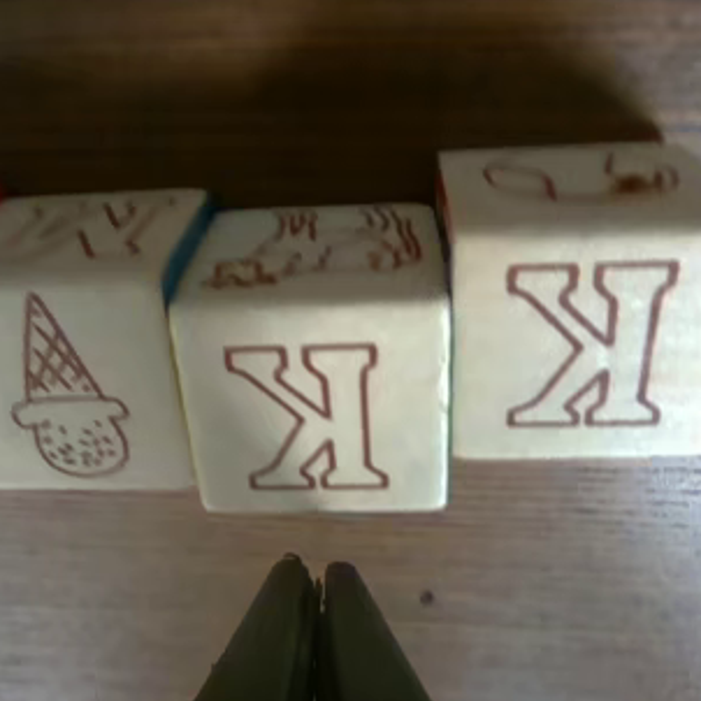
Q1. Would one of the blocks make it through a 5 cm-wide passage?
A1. yes

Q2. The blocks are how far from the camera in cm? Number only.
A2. 8

